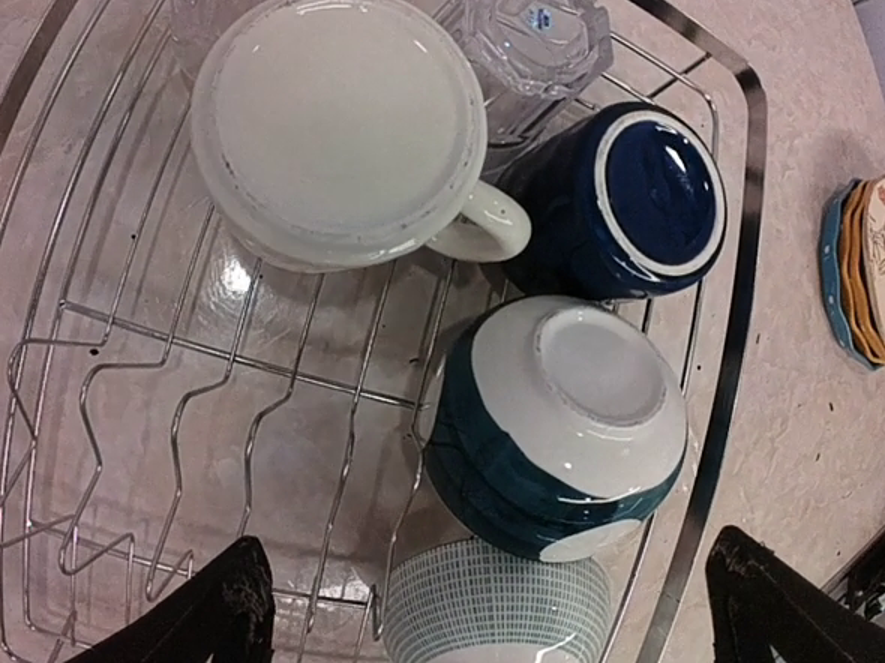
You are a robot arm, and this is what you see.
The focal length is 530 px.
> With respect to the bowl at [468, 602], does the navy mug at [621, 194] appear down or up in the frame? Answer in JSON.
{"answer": "up"}
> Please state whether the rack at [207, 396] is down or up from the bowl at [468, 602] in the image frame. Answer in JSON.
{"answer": "up"}
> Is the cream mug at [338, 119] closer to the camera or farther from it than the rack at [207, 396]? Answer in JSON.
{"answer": "closer"}
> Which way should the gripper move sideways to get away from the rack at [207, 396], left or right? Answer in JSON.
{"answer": "right"}
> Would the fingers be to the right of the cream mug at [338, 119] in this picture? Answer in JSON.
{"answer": true}
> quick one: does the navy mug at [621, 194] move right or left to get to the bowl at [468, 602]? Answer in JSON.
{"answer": "left"}
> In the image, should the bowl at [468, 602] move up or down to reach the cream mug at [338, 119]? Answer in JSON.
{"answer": "up"}
